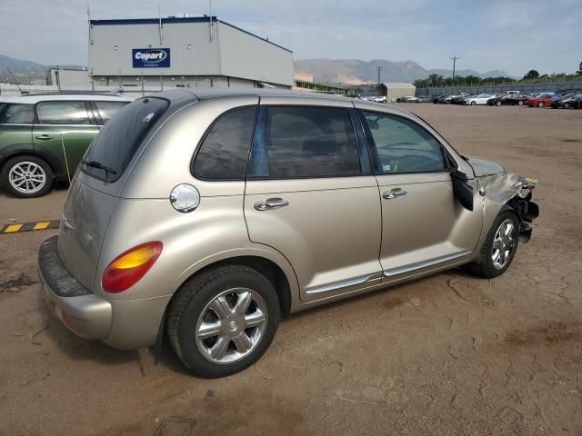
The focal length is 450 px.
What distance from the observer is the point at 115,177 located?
2.67 m

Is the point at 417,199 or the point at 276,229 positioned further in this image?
the point at 417,199

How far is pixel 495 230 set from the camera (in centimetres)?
424

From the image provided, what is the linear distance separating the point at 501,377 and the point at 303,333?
1.38 metres

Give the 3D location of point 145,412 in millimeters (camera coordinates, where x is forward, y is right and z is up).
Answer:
(2570, -837, -1118)

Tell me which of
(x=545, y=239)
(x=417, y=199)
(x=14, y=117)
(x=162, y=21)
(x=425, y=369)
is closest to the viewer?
(x=425, y=369)

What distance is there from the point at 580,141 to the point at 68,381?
18.5m

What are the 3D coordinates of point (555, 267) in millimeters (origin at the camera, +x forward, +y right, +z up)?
(4801, 2828, -531)

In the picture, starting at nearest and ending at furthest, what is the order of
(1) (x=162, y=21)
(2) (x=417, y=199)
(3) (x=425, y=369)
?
(3) (x=425, y=369) < (2) (x=417, y=199) < (1) (x=162, y=21)

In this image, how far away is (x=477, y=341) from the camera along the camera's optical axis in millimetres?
3350

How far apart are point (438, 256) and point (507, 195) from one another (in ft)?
3.64

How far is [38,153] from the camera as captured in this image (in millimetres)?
7520

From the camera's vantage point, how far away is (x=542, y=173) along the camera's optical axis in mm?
10172

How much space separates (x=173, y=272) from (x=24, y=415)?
1.18 m

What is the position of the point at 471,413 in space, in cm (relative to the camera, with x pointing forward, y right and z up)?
(259, 104, -113)

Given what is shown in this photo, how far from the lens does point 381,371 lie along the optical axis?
2.97 m

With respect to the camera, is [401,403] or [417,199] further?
[417,199]

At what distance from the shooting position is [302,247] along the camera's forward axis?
9.70ft

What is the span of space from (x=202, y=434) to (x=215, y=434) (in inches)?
2.7

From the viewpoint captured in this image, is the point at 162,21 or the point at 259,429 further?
the point at 162,21

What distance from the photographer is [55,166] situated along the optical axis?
7676mm

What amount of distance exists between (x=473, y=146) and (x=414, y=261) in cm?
1276

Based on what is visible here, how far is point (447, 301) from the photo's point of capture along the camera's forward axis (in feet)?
13.2
